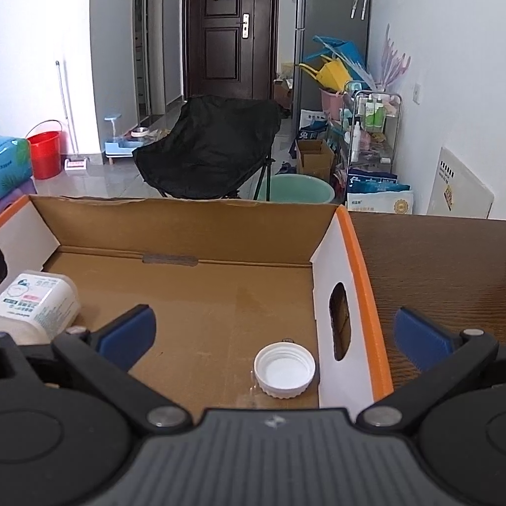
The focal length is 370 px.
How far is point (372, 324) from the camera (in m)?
0.19
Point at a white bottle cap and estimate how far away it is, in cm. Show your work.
Position in the image: (285, 370)
Endpoints: (252, 370), (316, 370)
Size in pixels = 316 − 252 = 64 px
Real size ≈ 4.2 cm
Distance = focal length × real size / size in pixels = 370 × 4.2 / 64 = 24.3 cm
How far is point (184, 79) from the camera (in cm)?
421.5
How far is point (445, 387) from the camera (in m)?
0.06
